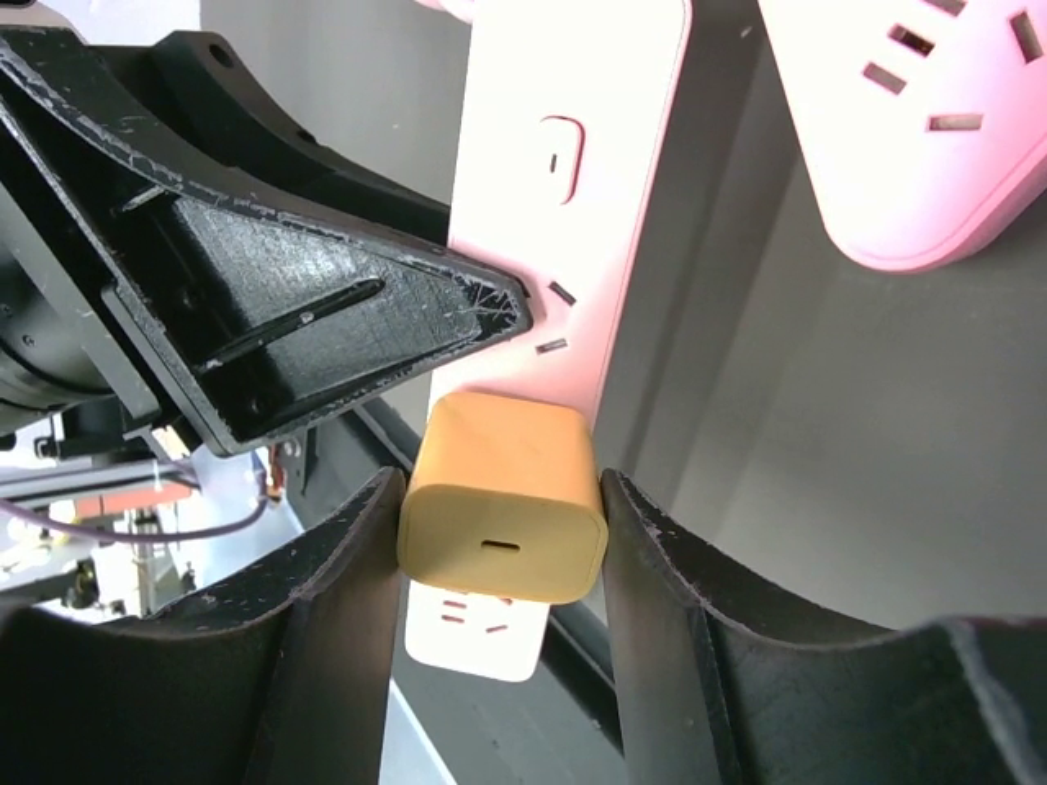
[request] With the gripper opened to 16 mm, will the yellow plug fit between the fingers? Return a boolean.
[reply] False
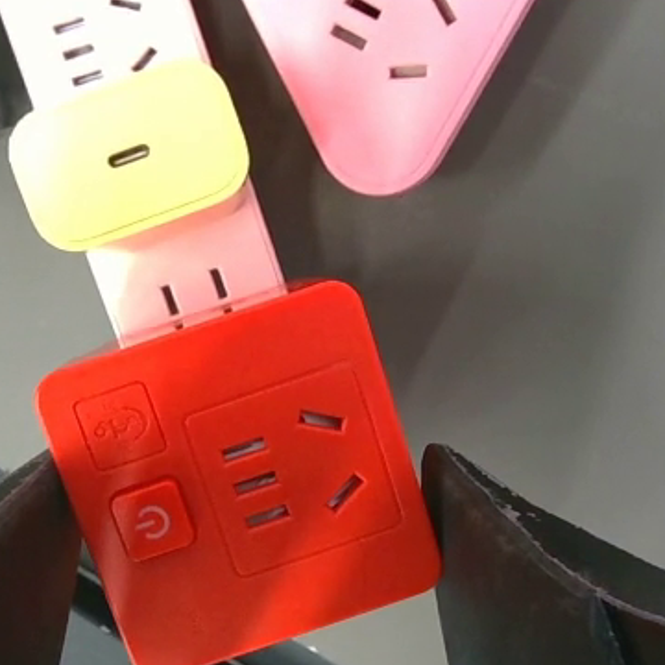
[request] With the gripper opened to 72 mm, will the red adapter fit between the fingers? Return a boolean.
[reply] True
